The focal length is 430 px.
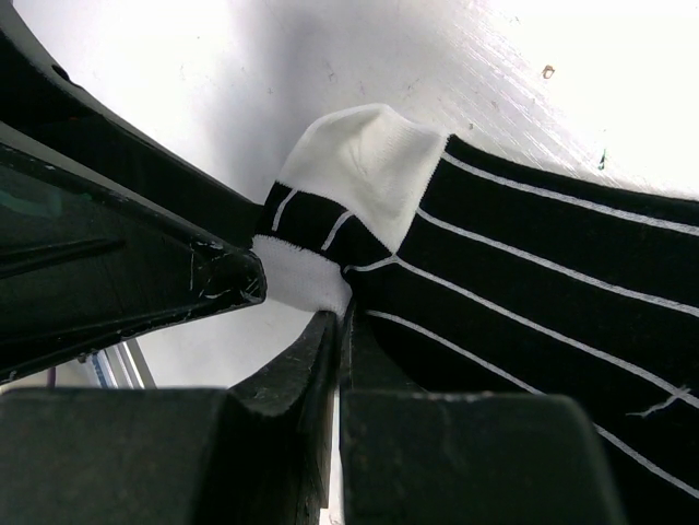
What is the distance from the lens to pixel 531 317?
105 millimetres

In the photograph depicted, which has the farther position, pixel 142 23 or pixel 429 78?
pixel 142 23

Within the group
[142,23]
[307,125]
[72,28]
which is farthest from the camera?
[72,28]

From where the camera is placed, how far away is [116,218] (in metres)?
0.10

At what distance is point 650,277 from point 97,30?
1.147 feet

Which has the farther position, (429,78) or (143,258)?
(429,78)

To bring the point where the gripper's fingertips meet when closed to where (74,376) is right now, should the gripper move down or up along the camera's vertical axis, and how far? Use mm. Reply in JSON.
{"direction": "down", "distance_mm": 89}

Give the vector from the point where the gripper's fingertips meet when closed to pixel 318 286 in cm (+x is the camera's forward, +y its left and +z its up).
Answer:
(-1.7, 0.7, 1.1)

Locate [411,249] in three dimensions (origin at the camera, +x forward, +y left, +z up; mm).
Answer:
(127, -16, 3)

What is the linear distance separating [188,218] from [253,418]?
0.11 m

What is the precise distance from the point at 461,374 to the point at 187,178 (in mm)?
103

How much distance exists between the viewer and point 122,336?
103 mm

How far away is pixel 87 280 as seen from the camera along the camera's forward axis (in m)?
0.10

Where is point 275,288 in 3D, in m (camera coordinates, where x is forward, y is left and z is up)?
(0.136, 0.026, -0.009)

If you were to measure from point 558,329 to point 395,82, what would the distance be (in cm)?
8.7

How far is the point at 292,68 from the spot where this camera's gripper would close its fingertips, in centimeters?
9.6

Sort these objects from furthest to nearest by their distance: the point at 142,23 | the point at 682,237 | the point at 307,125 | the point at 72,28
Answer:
the point at 72,28 > the point at 142,23 > the point at 307,125 > the point at 682,237

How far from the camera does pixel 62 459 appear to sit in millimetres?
31

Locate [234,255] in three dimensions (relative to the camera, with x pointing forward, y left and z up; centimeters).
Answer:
(10.6, 3.1, 0.1)

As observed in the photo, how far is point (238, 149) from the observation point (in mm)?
194

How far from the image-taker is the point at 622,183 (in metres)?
0.10

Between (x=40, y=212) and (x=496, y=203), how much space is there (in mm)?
105

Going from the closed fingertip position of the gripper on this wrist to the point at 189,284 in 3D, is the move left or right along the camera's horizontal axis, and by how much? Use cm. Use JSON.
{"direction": "left", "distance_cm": 3.6}

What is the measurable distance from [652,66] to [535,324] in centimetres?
6.2

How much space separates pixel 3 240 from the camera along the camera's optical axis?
0.299 feet

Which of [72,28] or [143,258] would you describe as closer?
[143,258]

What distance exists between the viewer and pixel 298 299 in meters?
0.14
